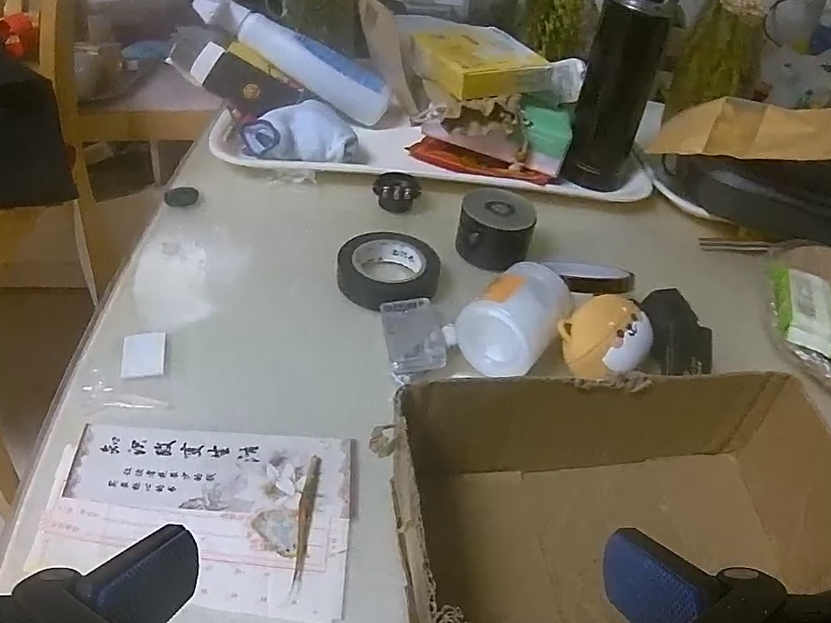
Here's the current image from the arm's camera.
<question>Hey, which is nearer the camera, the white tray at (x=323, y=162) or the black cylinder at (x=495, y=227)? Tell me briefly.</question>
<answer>Going with the black cylinder.</answer>
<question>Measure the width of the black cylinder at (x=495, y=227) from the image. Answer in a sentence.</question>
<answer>I'd say 2.2 in.</answer>
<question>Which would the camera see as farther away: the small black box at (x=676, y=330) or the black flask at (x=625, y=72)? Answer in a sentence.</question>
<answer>I think the black flask.</answer>
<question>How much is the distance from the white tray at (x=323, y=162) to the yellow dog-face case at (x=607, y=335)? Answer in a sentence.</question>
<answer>That's roughly 11.9 in.</answer>
